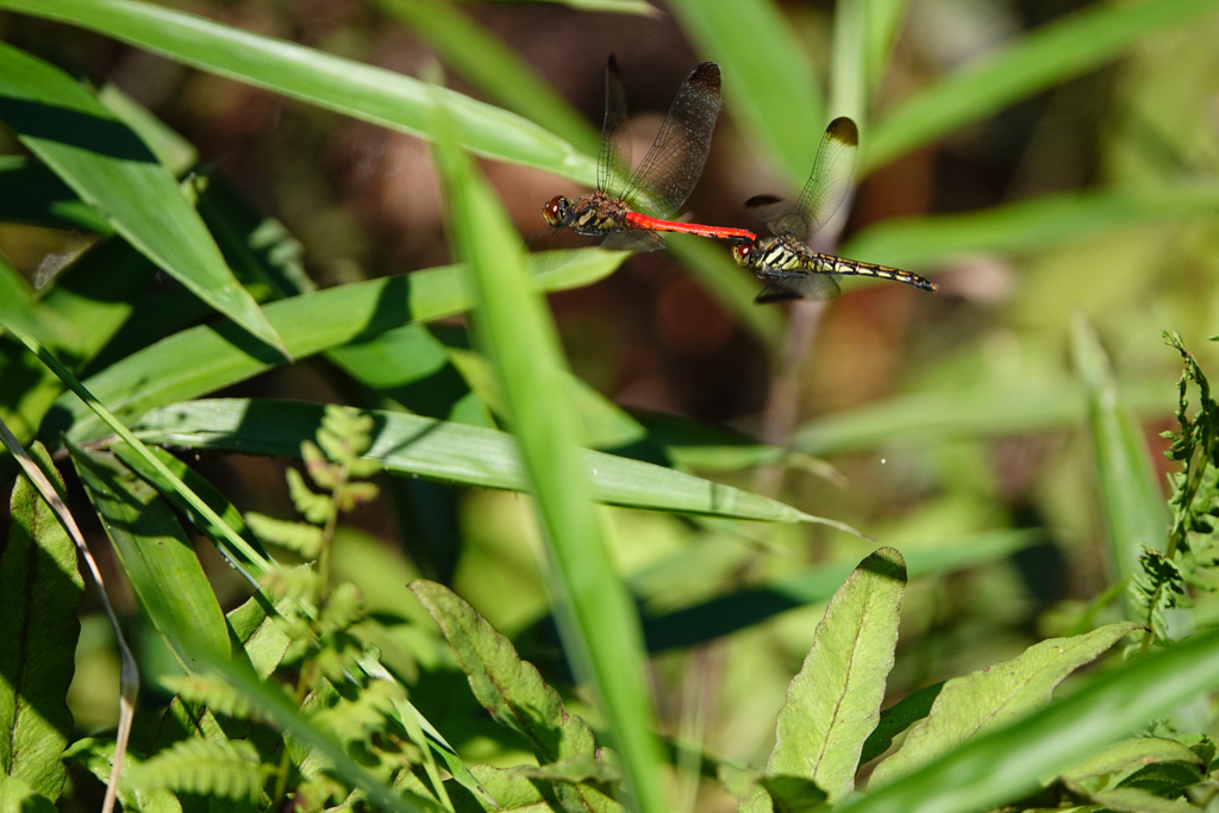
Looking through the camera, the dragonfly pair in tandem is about 9.3 inches away.
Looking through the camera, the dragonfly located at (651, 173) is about 9.4 inches away.
